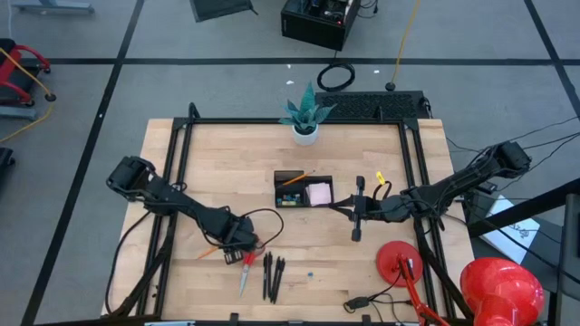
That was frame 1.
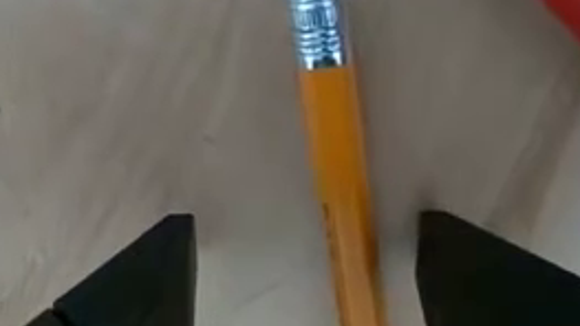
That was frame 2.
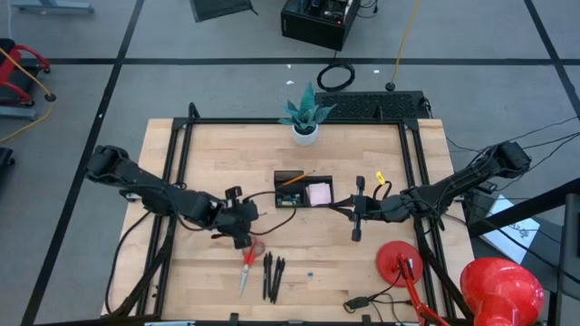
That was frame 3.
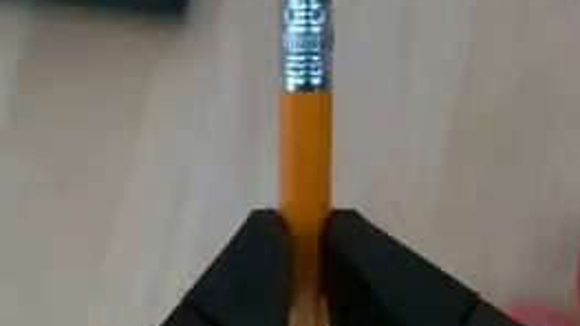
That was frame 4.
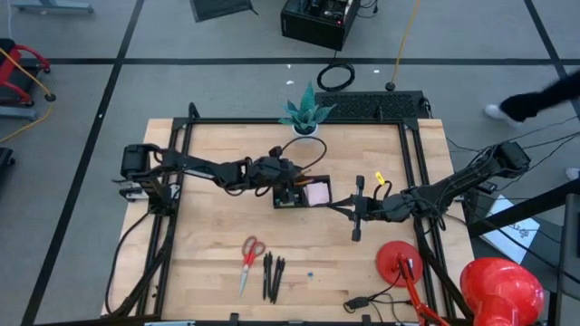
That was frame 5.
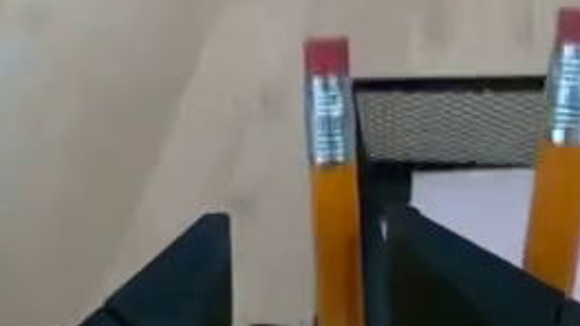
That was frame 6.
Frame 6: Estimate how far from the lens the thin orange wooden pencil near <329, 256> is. I'd estimate 11.6 cm.
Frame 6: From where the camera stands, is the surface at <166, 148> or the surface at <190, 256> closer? The nearer one is the surface at <190, 256>.
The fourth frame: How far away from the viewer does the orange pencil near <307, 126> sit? The depth is 10.4 cm.
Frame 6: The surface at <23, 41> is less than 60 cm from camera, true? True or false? true
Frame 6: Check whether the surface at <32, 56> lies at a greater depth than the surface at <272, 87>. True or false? true
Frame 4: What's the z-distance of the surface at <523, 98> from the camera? Approximately 20.7 cm.
